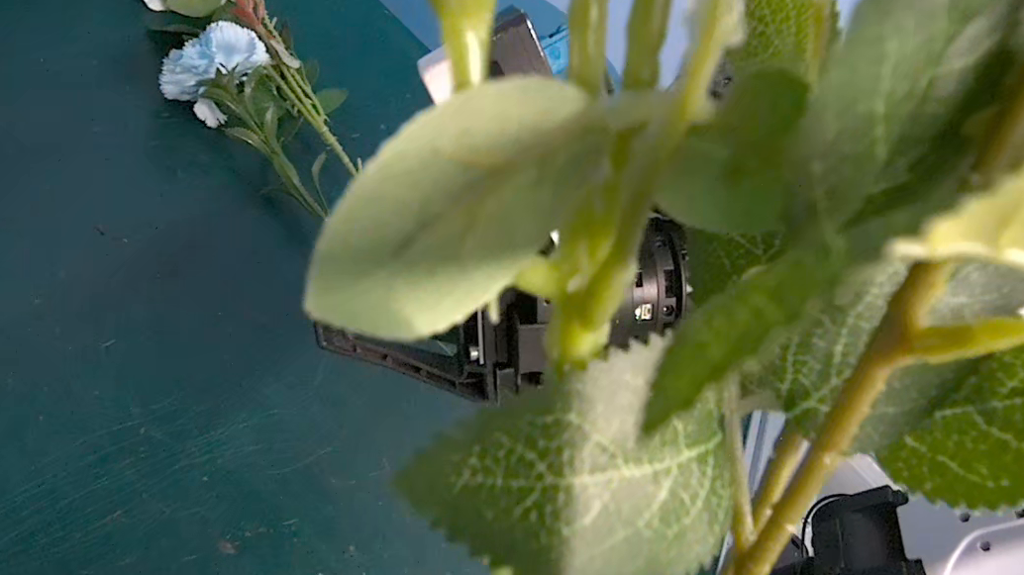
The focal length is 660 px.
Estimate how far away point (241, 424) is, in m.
0.364
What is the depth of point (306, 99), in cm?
50.2
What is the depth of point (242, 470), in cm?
35.1
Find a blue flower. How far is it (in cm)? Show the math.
Position in the image: (223, 49)
Edges: (160, 88), (254, 34)
Apparent size = √((254 - 160)² + (88 - 34)²) = 108 px
True size ≈ 7.0 cm
Depth = focal length × true size / apparent size = 660 × 7.0 / 108 = 42.8 cm
